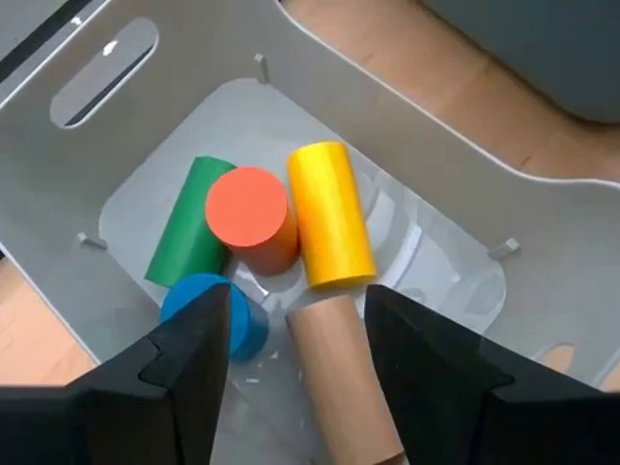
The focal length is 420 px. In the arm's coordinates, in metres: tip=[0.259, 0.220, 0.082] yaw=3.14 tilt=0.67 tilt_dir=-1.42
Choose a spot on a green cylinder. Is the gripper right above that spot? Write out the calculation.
Green cylinder: at (181, 230)
Spot straight below the gripper: (303, 330)
Gap right in the image: about -0.052 m
Gap up in the image: about 0.045 m
Image right, in the arm's axes = (cos(yaw), sin(yaw)) = (cos(3.14), sin(3.14)) = (-1.000, 0.002)
Image up, in the arm's axes = (-sin(yaw), cos(yaw)) = (-0.002, -1.000)
Move = gap right * image right + gap up * image up = -0.052 * (-1.000, 0.002) + 0.045 * (-0.002, -1.000) = (0.052, -0.045) m
Target = tip + move = (0.259, 0.220) + (0.052, -0.045) = (0.311, 0.175) m
Length of the move = sqrt(0.052^2 + (-0.045)^2) = 0.069 m
Lined up (within 0.02 m)? 0.069 >= 0.02, so no
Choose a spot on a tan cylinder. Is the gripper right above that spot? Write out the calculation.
Tan cylinder: at (340, 376)
Spot straight below the gripper: (303, 330)
Gap right in the image: about 0.013 m
Gap up in the image: about -0.017 m
Image right, in the arm's axes = (cos(yaw), sin(yaw)) = (cos(3.14), sin(3.14)) = (-1.000, 0.002)
Image up, in the arm's axes = (-sin(yaw), cos(yaw)) = (-0.002, -1.000)
Move = gap right * image right + gap up * image up = 0.013 * (-1.000, 0.002) + (-0.017) * (-0.002, -1.000) = (-0.013, 0.017) m
Target = tip + move = (0.259, 0.220) + (-0.013, 0.017) = (0.246, 0.237) m
Length of the move = sqrt((-0.013)^2 + 0.017^2) = 0.021 m
Lined up (within 0.02 m)? 0.021 >= 0.02, so no
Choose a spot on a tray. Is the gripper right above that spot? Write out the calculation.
Tray: at (12, 169)
Spot straight below the gripper: (303, 330)
Gap right in the image: about -0.113 m
Gap up in the image: about 0.062 m
Image right, in the arm's axes = (cos(yaw), sin(yaw)) = (cos(3.14), sin(3.14)) = (-1.000, 0.002)
Image up, in the arm's axes = (-sin(yaw), cos(yaw)) = (-0.002, -1.000)
Move = gap right * image right + gap up * image up = -0.113 * (-1.000, 0.002) + 0.062 * (-0.002, -1.000) = (0.113, -0.062) m
Target = tip + move = (0.259, 0.220) + (0.113, -0.062) = (0.372, 0.158) m
Length of the move = sqrt(0.113^2 + (-0.062)^2) = 0.129 m
Lined up (within 0.02 m)? 0.129 >= 0.02, so no
